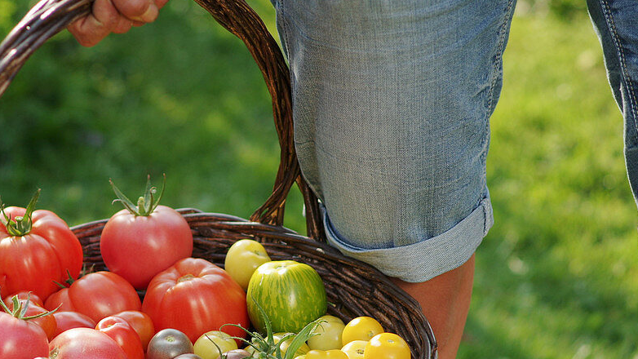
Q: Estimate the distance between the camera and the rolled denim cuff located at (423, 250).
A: approx. 95.9 cm
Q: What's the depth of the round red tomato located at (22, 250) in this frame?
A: approx. 103.6 cm
